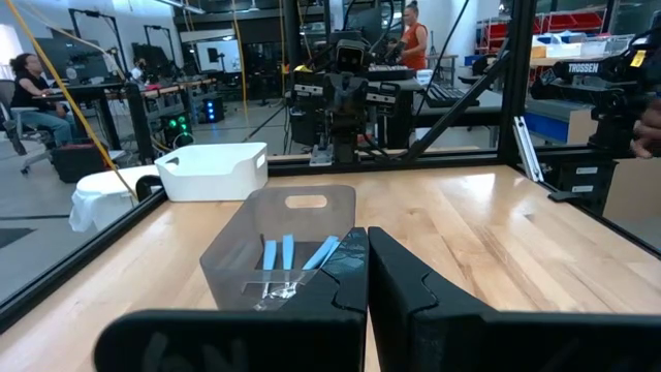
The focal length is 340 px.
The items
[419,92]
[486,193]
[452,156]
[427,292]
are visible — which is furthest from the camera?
[419,92]

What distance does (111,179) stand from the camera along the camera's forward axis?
5.221 feet

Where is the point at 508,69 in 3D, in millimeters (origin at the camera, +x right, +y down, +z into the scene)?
(358, -244, 677)

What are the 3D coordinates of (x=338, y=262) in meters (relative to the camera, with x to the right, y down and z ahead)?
(0.001, 0.017, 0.078)

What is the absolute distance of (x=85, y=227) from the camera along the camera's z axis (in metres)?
1.551

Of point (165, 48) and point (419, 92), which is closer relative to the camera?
point (419, 92)

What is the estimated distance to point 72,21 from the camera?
3860mm

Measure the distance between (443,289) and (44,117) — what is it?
5007mm

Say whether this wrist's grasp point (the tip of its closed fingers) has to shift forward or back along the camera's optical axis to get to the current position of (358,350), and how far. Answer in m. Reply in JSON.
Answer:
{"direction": "back", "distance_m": 0.074}

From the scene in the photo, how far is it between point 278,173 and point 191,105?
381.1 centimetres

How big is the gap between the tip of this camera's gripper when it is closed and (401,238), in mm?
378

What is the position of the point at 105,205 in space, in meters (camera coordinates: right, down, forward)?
(-1.024, 0.072, 1.495)

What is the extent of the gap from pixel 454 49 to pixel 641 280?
4.272 meters

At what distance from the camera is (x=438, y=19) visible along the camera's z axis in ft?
11.197

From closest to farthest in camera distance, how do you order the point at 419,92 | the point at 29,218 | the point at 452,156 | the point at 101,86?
the point at 452,156 < the point at 419,92 < the point at 29,218 < the point at 101,86

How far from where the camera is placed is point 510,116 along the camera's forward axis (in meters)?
0.705

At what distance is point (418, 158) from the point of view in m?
0.775

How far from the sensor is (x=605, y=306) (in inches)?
12.82

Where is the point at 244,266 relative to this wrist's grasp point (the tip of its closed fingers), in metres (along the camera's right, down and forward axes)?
(-0.114, 0.071, 0.280)

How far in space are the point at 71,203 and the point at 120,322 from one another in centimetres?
375.5

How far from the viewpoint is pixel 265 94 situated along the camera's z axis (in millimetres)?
4159

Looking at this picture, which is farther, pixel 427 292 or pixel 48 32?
pixel 48 32

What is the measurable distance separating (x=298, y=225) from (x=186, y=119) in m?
3.832

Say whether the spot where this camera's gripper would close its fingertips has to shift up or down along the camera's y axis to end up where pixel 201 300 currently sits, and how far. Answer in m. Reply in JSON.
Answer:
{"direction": "down", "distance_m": 0.106}

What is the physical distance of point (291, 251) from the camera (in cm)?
43.9

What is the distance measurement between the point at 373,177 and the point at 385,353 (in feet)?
2.114

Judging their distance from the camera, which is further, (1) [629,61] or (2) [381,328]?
(1) [629,61]
